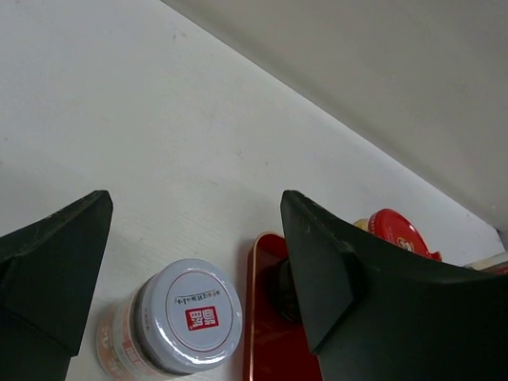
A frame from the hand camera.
required lateral move for the red-lidded jar at pixel <388, 224>:
right
required lateral move for the grey-lidded jar at pixel <176, 328>:
left
Euclidean distance to the red-and-white label at pixel <199, 318> from fingertips:
3.7 in
the red-lidded jar at pixel <388, 224> depth along approach from the fingertips:
2.4 in
the grey-lidded jar at pixel <176, 328> depth from viewpoint:
7.8 in
